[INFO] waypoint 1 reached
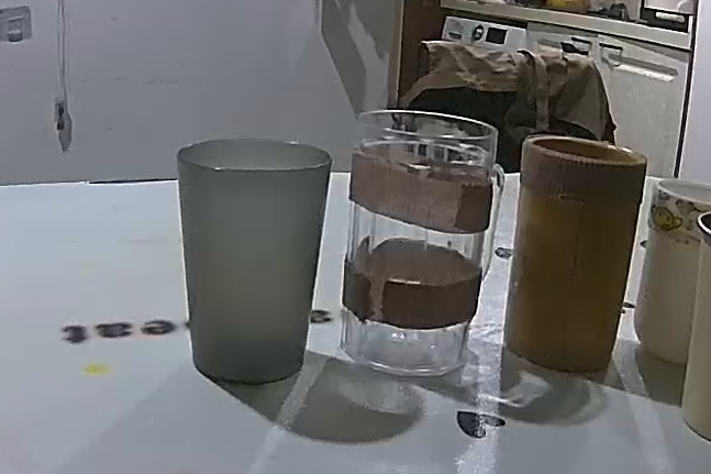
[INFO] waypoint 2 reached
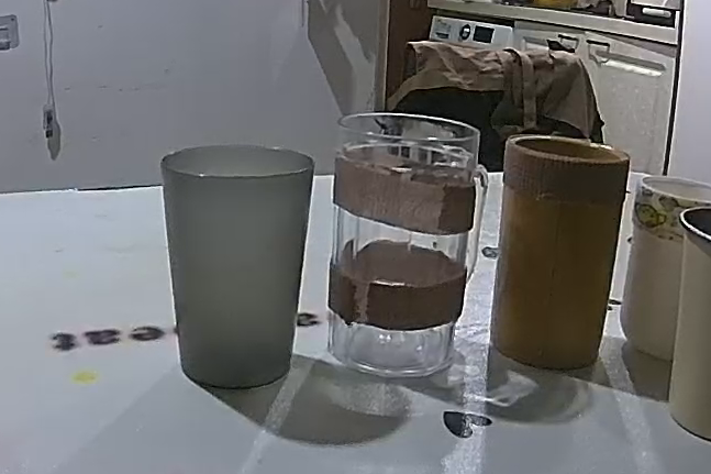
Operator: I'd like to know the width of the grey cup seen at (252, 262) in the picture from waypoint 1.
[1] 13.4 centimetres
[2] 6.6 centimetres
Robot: [2]
